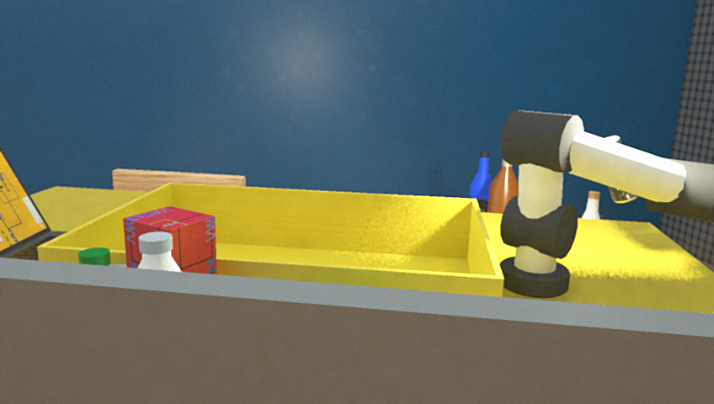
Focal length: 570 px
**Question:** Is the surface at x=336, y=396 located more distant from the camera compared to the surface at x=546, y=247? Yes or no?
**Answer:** no

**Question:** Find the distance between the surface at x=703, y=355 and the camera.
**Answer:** ~0.19 metres

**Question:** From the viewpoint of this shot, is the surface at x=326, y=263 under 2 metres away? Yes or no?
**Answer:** yes

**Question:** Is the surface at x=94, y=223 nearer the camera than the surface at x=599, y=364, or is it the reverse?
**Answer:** the surface at x=599, y=364

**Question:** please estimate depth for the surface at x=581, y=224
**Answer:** ~1.37 metres

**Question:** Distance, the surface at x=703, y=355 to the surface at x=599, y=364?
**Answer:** ~0.03 metres

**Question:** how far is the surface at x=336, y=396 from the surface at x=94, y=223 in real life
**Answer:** ~0.76 metres

